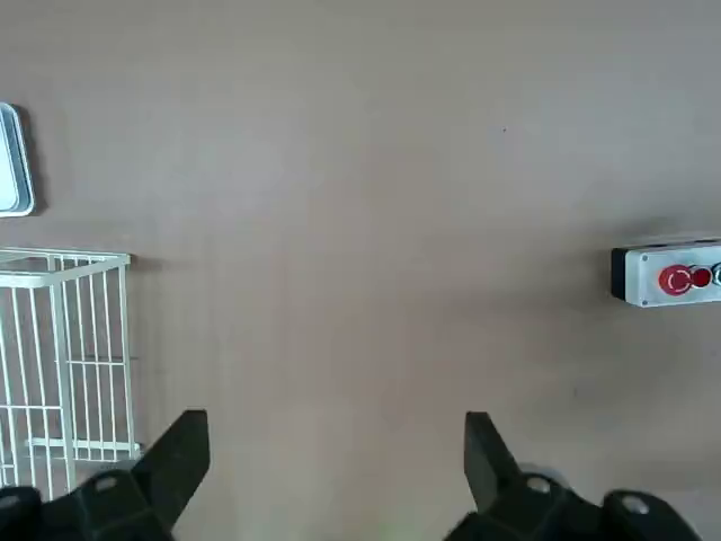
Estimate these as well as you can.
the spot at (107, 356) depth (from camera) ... 25.1 in
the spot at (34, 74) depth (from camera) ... 22.6 in
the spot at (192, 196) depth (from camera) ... 23.6 in
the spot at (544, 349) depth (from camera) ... 24.9 in
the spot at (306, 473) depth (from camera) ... 26.5 in
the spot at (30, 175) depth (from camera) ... 23.5 in
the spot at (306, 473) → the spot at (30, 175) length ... 23.0 in
